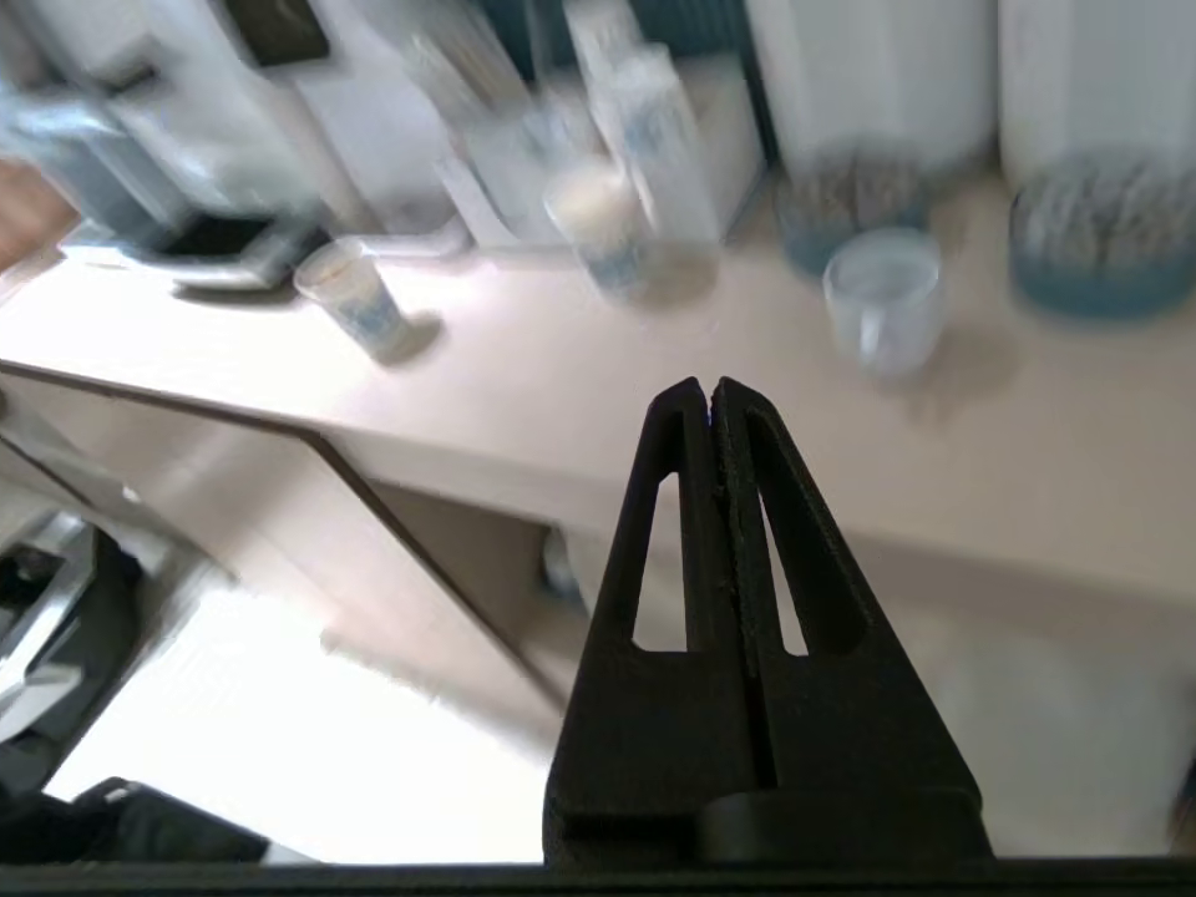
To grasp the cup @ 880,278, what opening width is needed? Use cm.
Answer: 7.4 cm
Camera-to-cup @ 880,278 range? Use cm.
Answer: 55.3 cm
